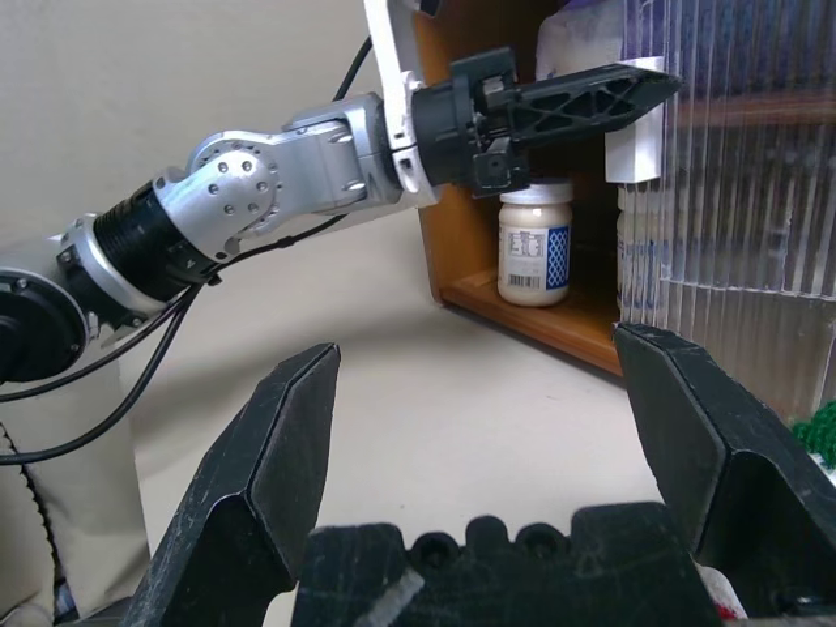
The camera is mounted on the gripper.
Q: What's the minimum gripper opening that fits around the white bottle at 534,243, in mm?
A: Close to 51 millimeters.
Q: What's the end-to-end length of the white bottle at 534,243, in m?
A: Around 0.087 meters, longest side.
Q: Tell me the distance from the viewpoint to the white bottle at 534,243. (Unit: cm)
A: Close to 36.7 centimeters.
